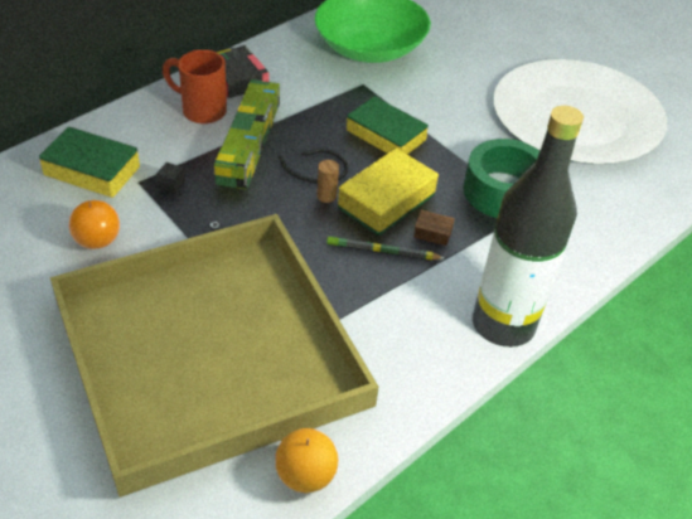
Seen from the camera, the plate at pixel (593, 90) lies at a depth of 1.38 m.
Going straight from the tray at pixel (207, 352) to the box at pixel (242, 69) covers 0.52 m.
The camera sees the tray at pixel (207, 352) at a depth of 0.98 m.
